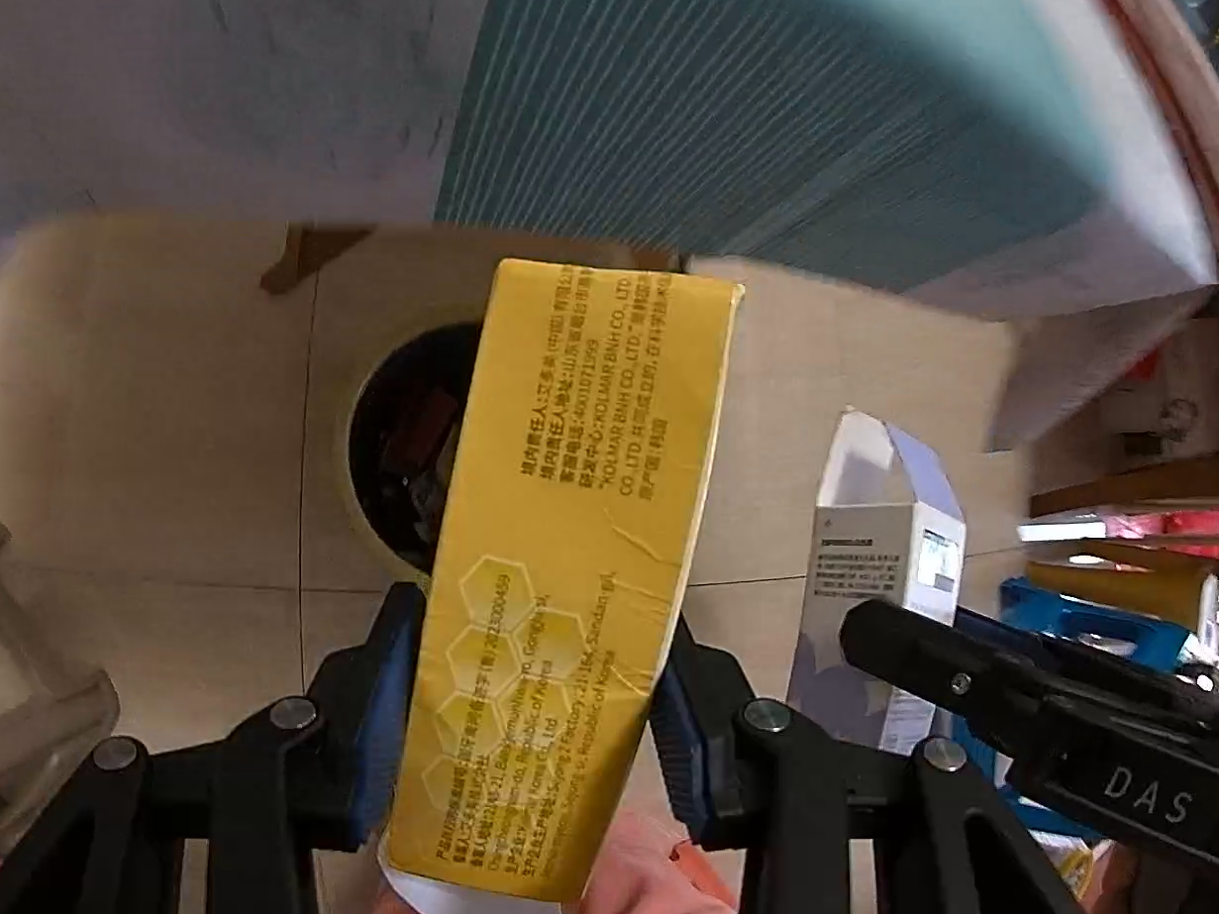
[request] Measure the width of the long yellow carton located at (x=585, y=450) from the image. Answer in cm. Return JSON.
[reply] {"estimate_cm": 3.6}
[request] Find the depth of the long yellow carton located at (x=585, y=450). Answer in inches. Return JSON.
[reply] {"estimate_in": 3.4}
